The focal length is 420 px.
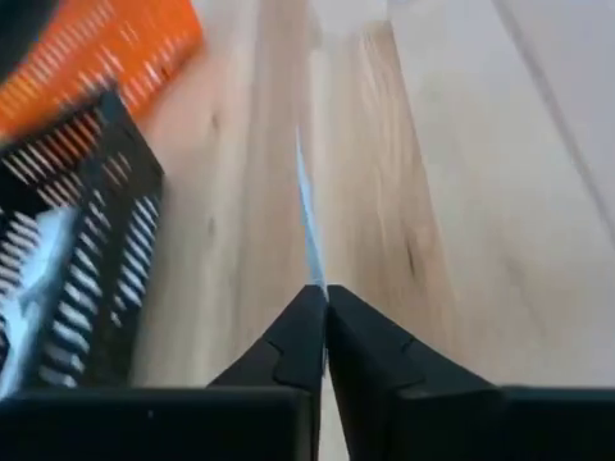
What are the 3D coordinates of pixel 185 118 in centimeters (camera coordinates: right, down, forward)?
(-7.6, -6.9, 25.2)

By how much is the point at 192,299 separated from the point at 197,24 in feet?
0.66

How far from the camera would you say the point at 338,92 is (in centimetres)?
20.2

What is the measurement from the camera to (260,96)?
0.23 meters

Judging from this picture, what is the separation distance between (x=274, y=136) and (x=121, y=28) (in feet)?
0.40

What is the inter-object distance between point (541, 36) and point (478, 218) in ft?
0.28

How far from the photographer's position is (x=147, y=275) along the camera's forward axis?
19.0cm

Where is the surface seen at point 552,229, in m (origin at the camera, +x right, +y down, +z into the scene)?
(0.072, 0.000, 0.125)

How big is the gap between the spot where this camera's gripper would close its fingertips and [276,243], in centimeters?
6.2

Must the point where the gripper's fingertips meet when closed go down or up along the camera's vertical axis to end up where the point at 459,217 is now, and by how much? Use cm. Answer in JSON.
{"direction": "up", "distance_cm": 2.5}

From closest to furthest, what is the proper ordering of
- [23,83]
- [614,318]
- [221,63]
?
[614,318]
[23,83]
[221,63]

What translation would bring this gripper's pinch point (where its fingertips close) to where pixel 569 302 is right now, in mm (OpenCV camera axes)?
(65, -1, 3)

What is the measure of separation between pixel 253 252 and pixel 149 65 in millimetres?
168

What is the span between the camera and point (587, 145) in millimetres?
135

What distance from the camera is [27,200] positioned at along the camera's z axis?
23.1 cm

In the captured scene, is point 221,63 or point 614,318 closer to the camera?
point 614,318

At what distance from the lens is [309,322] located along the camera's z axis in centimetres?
8.2

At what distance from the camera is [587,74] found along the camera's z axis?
0.15 metres

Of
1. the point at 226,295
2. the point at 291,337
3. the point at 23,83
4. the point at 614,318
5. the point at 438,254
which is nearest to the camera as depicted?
the point at 291,337

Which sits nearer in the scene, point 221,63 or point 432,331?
point 432,331

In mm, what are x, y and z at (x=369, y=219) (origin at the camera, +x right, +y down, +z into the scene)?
(23, -4, 155)

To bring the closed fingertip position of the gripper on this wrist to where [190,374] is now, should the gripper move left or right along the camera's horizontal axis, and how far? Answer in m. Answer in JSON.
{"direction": "left", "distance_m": 0.048}

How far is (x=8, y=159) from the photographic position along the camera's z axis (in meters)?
0.21

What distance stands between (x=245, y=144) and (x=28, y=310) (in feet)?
0.43

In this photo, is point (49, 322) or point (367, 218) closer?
point (49, 322)

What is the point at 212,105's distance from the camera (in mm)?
246

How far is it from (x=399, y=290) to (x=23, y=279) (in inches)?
7.55
